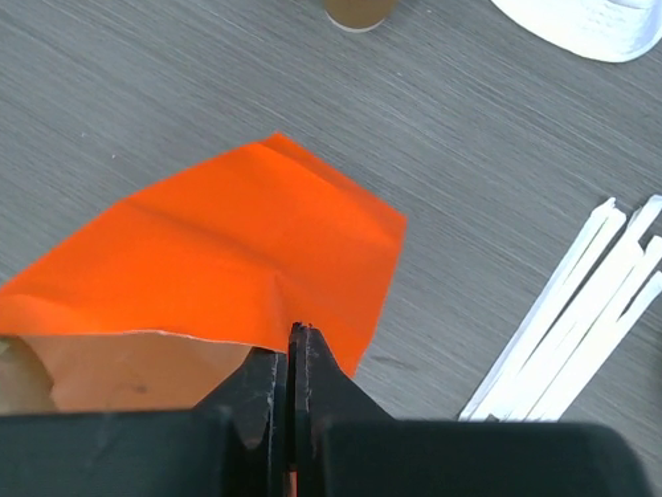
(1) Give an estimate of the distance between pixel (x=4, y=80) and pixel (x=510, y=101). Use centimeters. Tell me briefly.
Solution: The distance from pixel (x=4, y=80) to pixel (x=510, y=101) is 46.0 centimetres.
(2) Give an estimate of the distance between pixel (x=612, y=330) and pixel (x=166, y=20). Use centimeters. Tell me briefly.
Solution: The distance separating pixel (x=612, y=330) and pixel (x=166, y=20) is roughly 48.2 centimetres.
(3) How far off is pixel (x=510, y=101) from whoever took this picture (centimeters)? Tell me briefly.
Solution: Seen from the camera, pixel (x=510, y=101) lies at a depth of 47.6 centimetres.
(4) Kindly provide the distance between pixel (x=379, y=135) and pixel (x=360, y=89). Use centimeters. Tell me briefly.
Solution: A straight line from pixel (x=379, y=135) to pixel (x=360, y=89) would be 4.5 centimetres long.
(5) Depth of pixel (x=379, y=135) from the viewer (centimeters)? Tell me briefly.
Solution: From where the picture was taken, pixel (x=379, y=135) is about 47.0 centimetres away.
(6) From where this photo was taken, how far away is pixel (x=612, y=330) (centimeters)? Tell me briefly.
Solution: The range from the camera to pixel (x=612, y=330) is 45.3 centimetres.
